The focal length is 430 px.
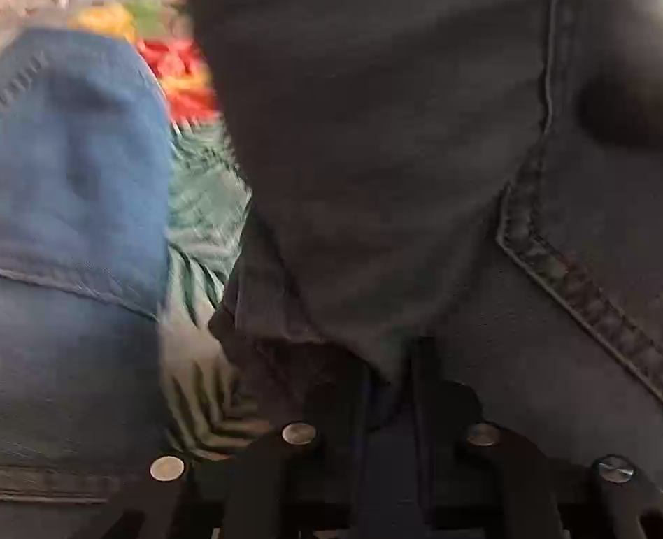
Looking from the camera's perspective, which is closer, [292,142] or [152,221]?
[292,142]

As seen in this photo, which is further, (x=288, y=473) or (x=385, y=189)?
(x=385, y=189)

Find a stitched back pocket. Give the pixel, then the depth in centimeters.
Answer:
(648, 280), 8.8 centimeters

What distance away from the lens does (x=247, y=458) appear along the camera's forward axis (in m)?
0.073

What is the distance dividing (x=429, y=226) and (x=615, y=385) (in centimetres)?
6.1

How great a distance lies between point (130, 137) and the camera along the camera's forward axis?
0.657ft

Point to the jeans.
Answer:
[473,140]

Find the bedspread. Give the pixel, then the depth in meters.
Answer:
(201,196), 0.243 meters

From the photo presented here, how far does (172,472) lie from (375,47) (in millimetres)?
95

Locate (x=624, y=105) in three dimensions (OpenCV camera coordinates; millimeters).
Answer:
(68, -39, 80)

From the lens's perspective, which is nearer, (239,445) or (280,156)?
(280,156)

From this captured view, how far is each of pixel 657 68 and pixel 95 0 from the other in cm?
198.0

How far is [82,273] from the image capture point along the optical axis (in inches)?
5.88

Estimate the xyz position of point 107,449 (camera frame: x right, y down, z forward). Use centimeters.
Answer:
(-7.7, 6.0, 12.3)

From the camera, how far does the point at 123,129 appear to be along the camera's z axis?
0.652ft

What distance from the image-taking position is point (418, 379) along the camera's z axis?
0.312ft

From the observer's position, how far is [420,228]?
0.099 metres

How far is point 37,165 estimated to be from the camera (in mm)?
164

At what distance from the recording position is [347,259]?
0.103 meters

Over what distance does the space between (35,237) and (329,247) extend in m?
0.127
